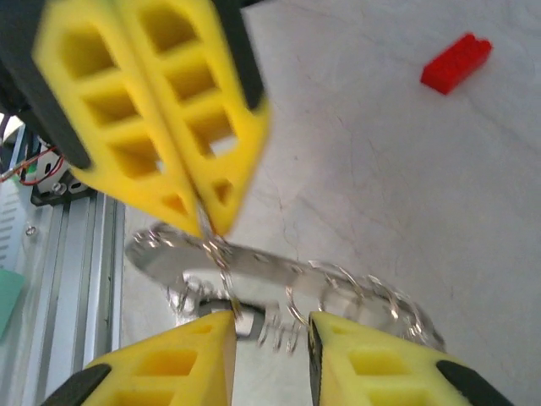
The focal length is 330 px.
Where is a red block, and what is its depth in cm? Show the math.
Pixel: (456, 62)
Edge pixels: (428, 86), (485, 39)
Apparent size = √((485 - 428)² + (86 - 39)²) = 74 px
Real size ≈ 6.8 cm
Depth = focal length · real size / apparent size = 330 · 6.8 / 74 = 30.3 cm
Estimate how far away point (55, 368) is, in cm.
26.4
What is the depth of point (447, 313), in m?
0.232
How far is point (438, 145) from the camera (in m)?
0.299
